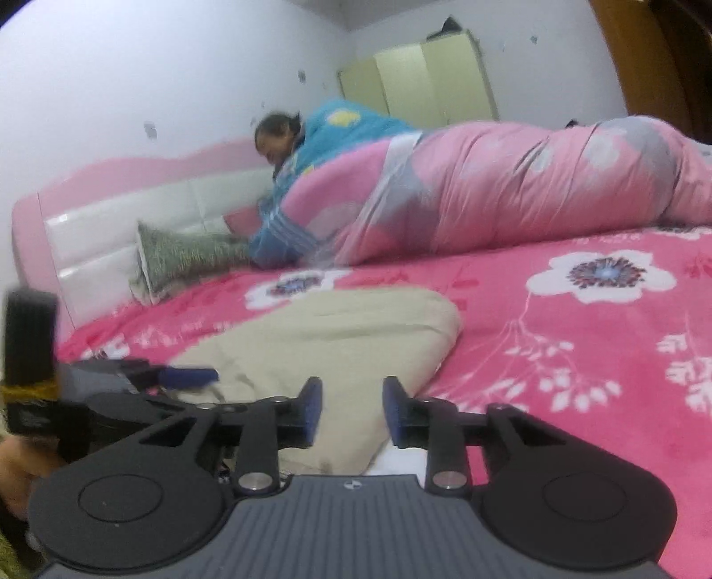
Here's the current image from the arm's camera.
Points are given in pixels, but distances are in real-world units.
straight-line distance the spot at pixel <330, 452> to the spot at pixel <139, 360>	18.1 centimetres.
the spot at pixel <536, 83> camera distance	162.6 centimetres.
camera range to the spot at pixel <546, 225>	54.8 centimetres.
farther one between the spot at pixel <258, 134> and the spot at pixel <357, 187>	The spot at pixel <258, 134>.
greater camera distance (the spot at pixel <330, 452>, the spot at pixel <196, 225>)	The spot at pixel <196, 225>.
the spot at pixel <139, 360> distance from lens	23.8 centimetres.
